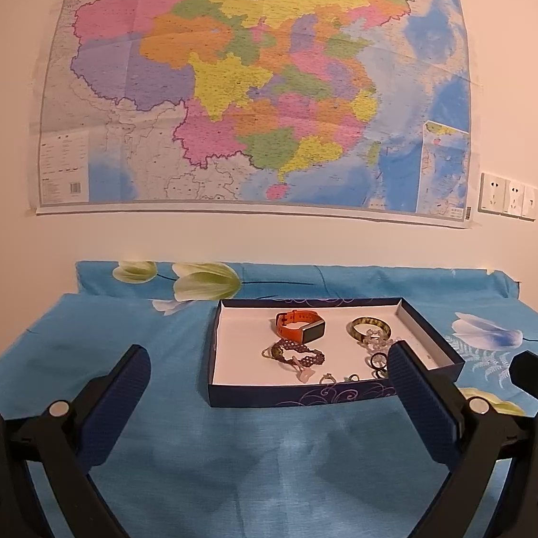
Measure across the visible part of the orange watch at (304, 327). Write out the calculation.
Physical size ~ 6.5 cm
Endpoints: (276, 327), (324, 327)
Size in pixels = 324 - 276 = 48 px
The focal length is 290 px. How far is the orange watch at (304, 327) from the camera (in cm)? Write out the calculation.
Depth = focal length * physical size / size in pixels = 290 * 6.5 / 48 = 39.3 cm
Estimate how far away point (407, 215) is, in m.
0.524
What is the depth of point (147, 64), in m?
0.404
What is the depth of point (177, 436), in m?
0.222
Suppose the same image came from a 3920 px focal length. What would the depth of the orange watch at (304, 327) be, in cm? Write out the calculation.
Depth = focal length * physical size / size in pixels = 3920 * 6.5 / 48 = 530.8 cm
